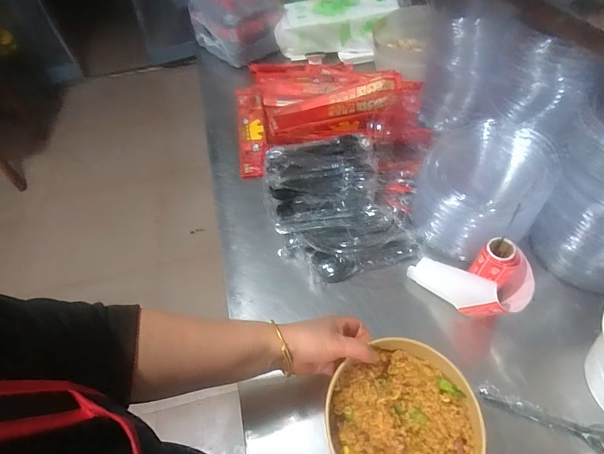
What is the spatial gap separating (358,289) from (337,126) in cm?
31.4

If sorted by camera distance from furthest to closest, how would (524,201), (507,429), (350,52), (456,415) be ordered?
(350,52) → (524,201) → (507,429) → (456,415)

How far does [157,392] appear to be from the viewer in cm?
35.9

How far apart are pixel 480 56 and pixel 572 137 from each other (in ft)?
0.774

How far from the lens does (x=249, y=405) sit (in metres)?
0.513

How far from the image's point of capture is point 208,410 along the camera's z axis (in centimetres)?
119.1

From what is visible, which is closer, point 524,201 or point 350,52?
point 524,201

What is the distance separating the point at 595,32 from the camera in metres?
0.460

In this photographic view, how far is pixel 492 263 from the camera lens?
477mm

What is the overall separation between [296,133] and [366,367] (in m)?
0.452

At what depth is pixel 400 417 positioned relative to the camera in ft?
1.277

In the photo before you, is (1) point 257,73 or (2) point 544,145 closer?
(2) point 544,145

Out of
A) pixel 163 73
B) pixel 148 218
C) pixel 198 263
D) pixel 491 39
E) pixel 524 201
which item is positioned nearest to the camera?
pixel 524 201

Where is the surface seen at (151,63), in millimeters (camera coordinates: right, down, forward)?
(-1032, -1118, 2506)

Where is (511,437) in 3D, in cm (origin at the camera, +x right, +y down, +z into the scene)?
(23.6, 23.7, 42.8)

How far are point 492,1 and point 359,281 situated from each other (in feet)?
1.712

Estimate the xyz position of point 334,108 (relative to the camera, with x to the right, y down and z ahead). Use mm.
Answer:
(60, -223, 703)

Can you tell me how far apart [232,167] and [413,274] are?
16.44 inches

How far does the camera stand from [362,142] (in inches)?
25.49

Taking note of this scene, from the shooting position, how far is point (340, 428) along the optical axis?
38.6cm

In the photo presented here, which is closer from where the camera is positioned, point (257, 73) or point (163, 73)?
point (257, 73)

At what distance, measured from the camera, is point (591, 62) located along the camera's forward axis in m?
0.481

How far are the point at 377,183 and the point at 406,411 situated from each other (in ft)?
1.177
